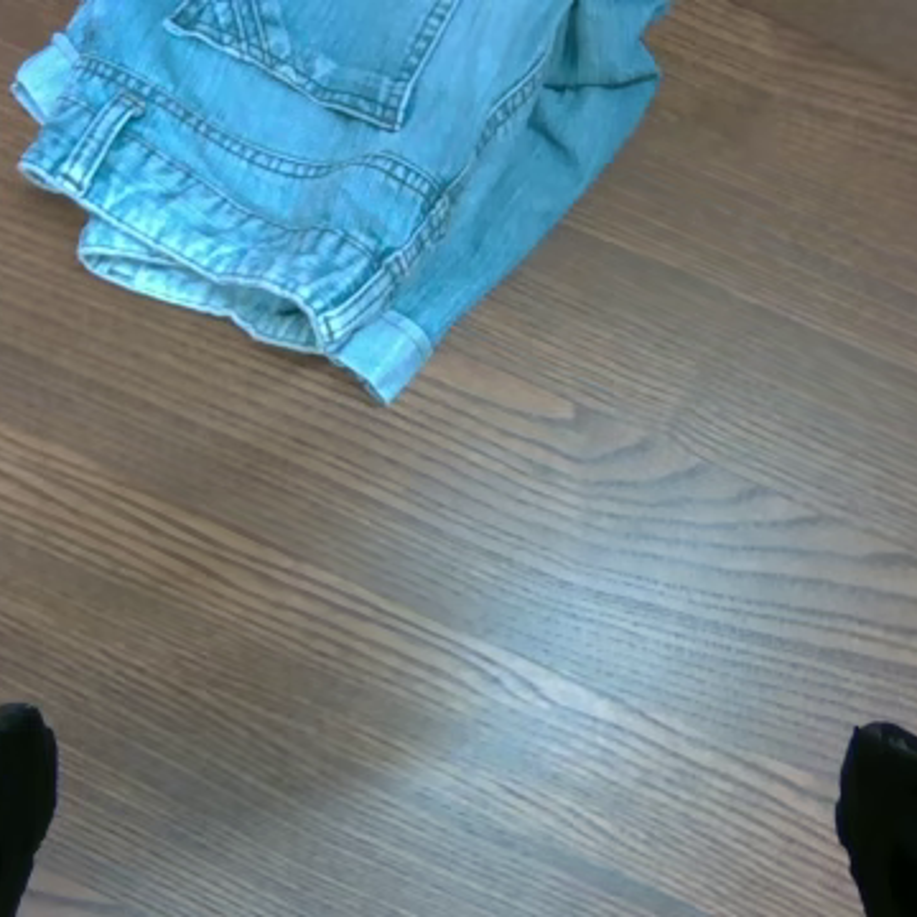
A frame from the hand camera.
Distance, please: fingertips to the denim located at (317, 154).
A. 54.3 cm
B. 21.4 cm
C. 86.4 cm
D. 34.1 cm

D. 34.1 cm

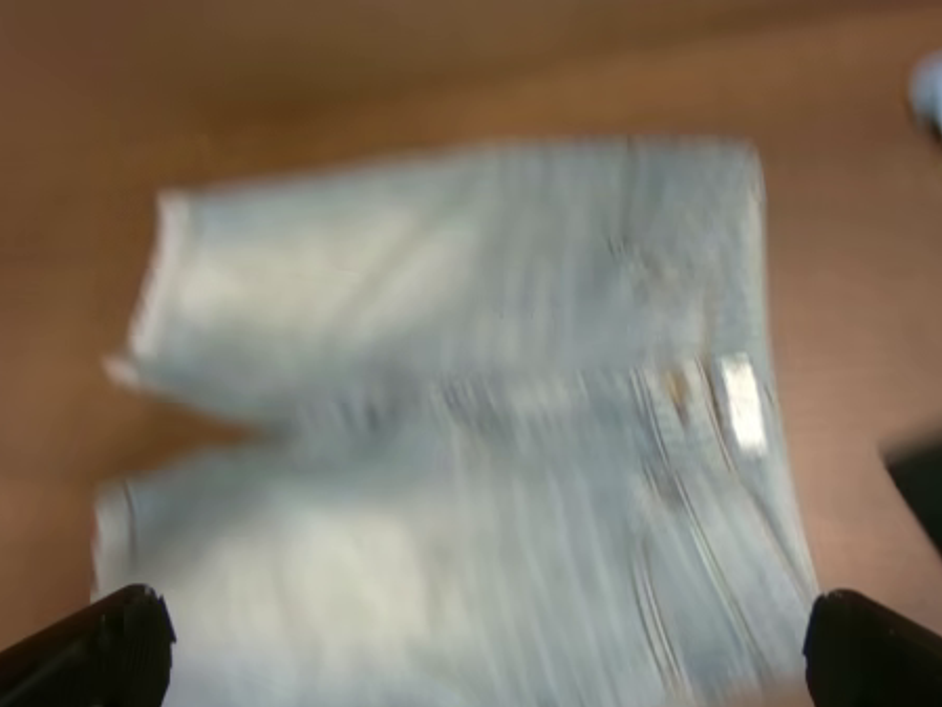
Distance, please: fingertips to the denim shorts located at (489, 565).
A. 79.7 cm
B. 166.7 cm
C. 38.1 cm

C. 38.1 cm

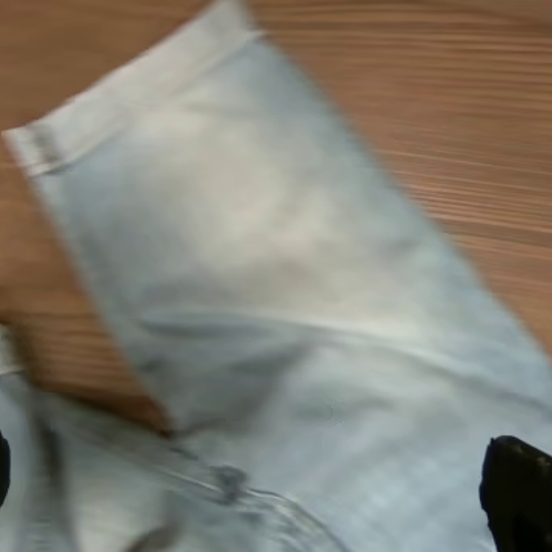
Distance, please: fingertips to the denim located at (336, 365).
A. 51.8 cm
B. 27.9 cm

B. 27.9 cm

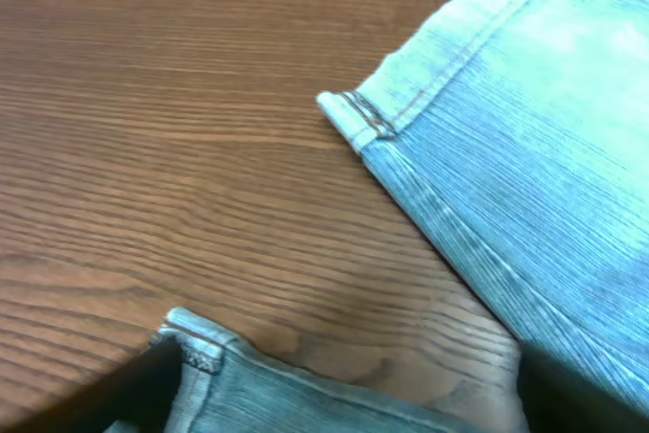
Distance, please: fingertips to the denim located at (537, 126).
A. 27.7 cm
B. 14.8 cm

B. 14.8 cm

